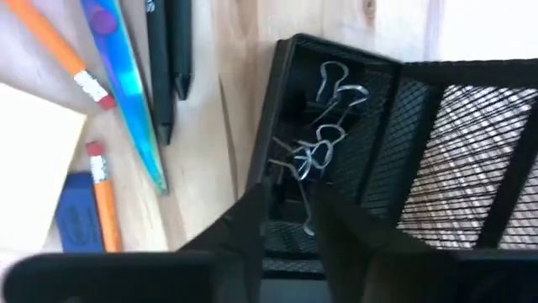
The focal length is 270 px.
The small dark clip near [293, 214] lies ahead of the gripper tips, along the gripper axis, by 4.8 centimetres.
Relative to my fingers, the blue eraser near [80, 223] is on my left.
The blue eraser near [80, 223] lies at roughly 14.8 centimetres from the camera.
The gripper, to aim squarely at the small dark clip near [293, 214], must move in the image down.
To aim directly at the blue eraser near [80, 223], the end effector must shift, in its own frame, down.
